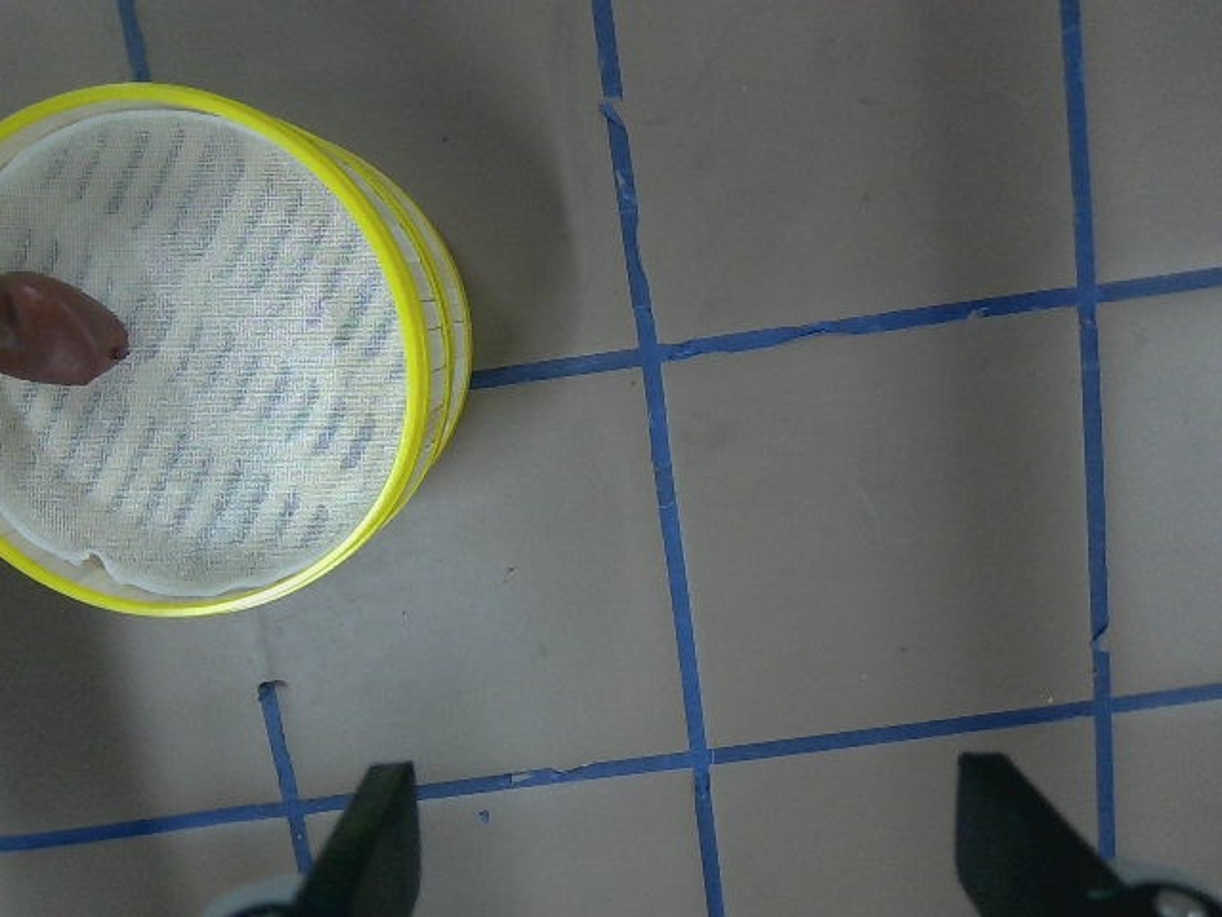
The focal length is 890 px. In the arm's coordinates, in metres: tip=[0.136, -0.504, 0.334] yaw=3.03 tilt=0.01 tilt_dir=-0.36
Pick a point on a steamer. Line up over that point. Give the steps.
Steamer: at (413, 251)
Where the gripper would land: (644, 496)
Error right in the picture: about -0.100 m
Error up in the picture: about 0.125 m
Picture right, in the arm's axes = (cos(yaw), sin(yaw)) = (cos(3.03), sin(3.03)) = (-0.994, 0.111)
Picture up, in the arm's axes = (-sin(yaw), cos(yaw)) = (-0.111, -0.994)
Move = error right * picture right + error up * picture up = -0.100 * (-0.994, 0.111) + 0.125 * (-0.111, -0.994) = (0.086, -0.135) m
New position = tip + move = (0.136, -0.504) + (0.086, -0.135) = (0.222, -0.639) m
Distance to move = sqrt(0.086^2 + (-0.135)^2) = 0.160 m
Lined up before the move (within 0.02 m)? 0.160 >= 0.02, so no
